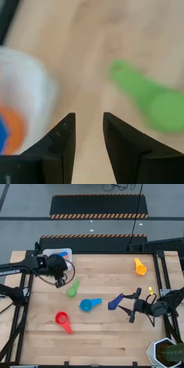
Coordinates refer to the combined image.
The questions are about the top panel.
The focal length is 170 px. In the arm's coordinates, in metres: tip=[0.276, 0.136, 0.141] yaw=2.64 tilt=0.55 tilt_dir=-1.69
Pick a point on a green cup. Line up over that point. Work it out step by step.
Green cup: at (155, 99)
Where the gripper would land: (103, 121)
Error right in the picture ≈ 0.068 m
Error up in the picture ≈ 0.027 m
Picture right, in the arm's axes = (cos(yaw), sin(yaw)) = (cos(2.64), sin(2.64)) = (-0.877, 0.481)
Picture up, in the arm's axes = (-sin(yaw), cos(yaw)) = (-0.481, -0.877)
Move = error right × picture right + error up × picture up = 0.068 × (-0.877, 0.481) + 0.027 × (-0.481, -0.877) = (-0.073, 0.009) m
Goal = tip + move = (0.276, 0.136) + (-0.073, 0.009) = (0.203, 0.145) m
Length of the move = √((-0.073)² + 0.009²) = 0.074 m
Lined up to begin with (within 0.02 m)? 0.074 ≥ 0.02, so no
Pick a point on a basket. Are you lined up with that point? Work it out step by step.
Basket: at (35, 81)
Where the gripper would land: (103, 121)
Error right in the picture ≈ -0.113 m
Error up in the picture ≈ 0.067 m
Picture right, in the arm's axes = (cos(yaw), sin(yaw)) = (cos(2.64), sin(2.64)) = (-0.877, 0.481)
Picture up, in the arm's axes = (-sin(yaw), cos(yaw)) = (-0.481, -0.877)
Move = error right × picture right + error up × picture up = -0.113 × (-0.877, 0.481) + 0.067 × (-0.481, -0.877) = (0.067, -0.113) m
Goal = tip + move = (0.276, 0.136) + (0.067, -0.113) = (0.343, 0.023) m
Length of the move = √(0.067² + (-0.113)²) = 0.131 m
Lined up (within 0.02 m)? 0.131 ≥ 0.02, so no
